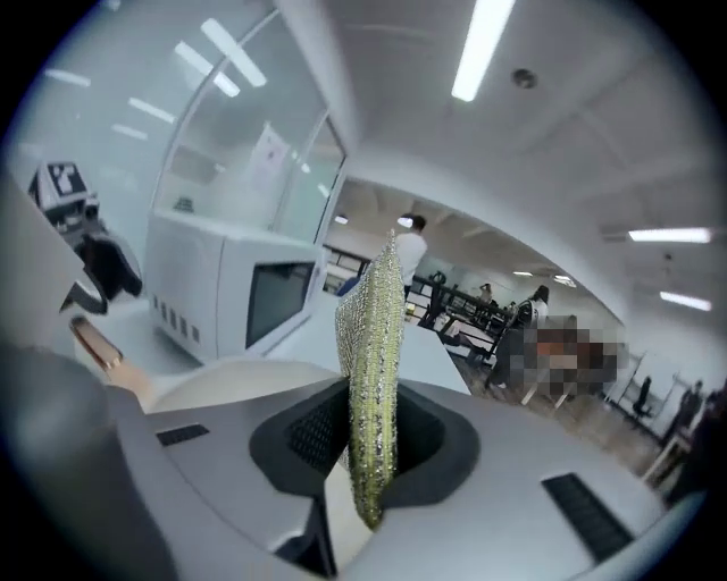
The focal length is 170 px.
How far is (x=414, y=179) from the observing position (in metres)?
2.121

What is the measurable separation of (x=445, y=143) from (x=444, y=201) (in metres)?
0.909

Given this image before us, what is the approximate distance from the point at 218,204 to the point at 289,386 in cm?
121.4

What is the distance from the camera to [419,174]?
2.090m

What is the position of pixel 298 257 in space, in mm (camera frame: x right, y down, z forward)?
(-156, -78, 365)

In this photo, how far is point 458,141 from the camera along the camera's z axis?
1.843m

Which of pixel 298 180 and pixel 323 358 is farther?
pixel 298 180

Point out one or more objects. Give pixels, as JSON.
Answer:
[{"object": "scrubber", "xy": [372, 363]}]

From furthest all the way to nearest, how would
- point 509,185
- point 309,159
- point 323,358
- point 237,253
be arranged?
point 509,185 > point 309,159 > point 323,358 > point 237,253

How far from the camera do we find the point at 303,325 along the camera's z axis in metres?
0.540

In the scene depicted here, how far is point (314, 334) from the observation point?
51.6 cm

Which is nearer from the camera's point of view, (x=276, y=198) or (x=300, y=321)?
(x=300, y=321)

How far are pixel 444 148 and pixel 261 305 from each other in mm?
2958

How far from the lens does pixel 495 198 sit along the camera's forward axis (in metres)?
1.971

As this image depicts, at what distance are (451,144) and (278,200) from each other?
8.058ft

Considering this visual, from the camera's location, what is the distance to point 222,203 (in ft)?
2.727

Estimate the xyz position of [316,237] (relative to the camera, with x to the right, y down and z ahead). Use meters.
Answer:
(-0.719, -0.752, 2.276)

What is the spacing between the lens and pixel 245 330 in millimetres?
260
